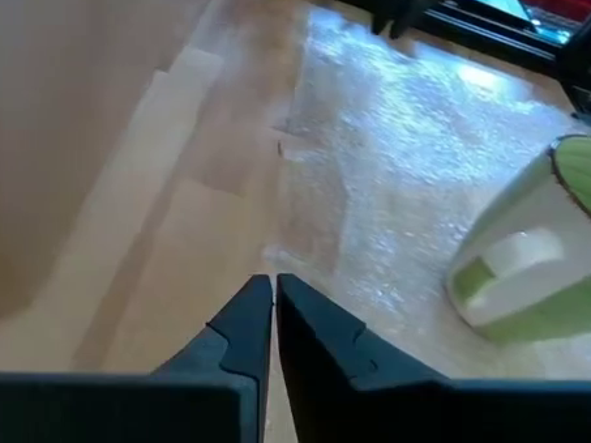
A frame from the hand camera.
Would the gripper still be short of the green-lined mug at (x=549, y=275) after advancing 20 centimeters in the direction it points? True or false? False.
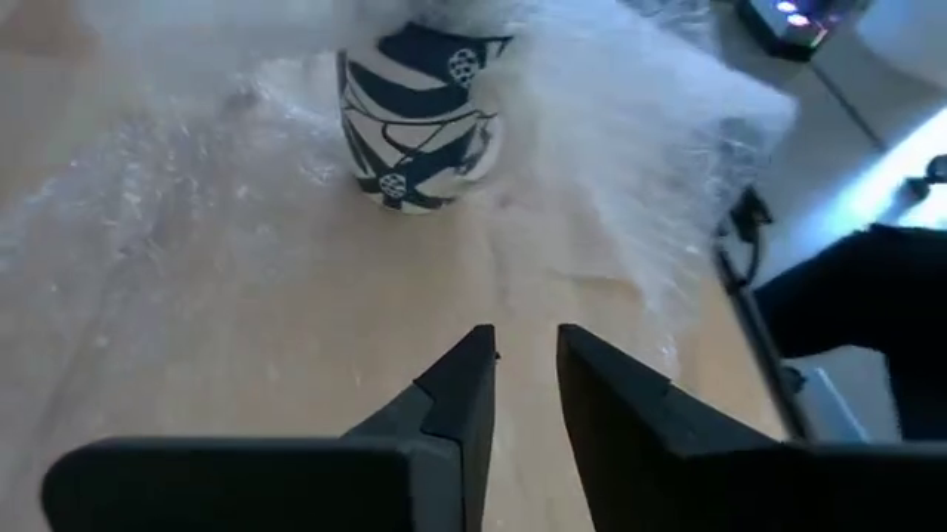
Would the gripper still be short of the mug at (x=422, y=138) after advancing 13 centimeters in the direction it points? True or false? False.
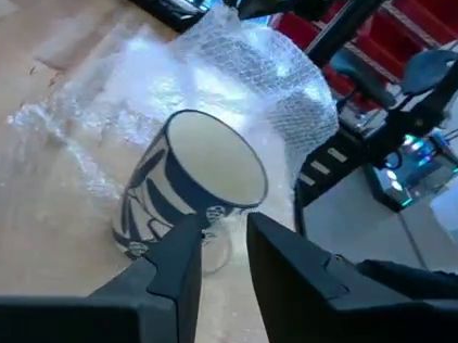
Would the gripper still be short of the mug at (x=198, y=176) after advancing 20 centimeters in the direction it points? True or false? False.
